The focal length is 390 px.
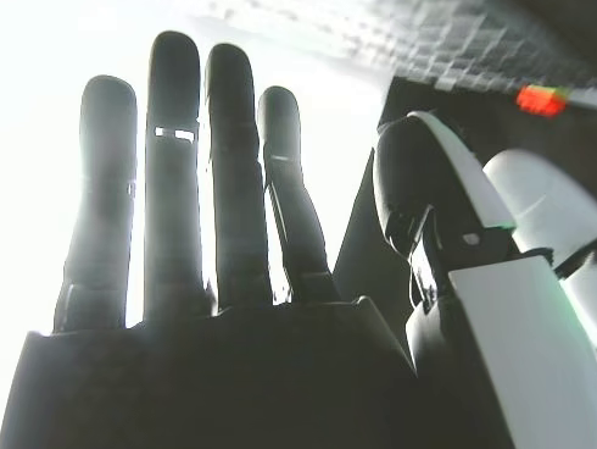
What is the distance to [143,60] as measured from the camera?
0.362 m

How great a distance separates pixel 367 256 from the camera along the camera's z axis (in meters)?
0.559

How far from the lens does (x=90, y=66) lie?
0.346 meters

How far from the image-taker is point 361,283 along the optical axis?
0.567 m

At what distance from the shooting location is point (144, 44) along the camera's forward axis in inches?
14.20

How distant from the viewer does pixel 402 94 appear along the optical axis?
509 mm

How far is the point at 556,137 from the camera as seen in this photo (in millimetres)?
520
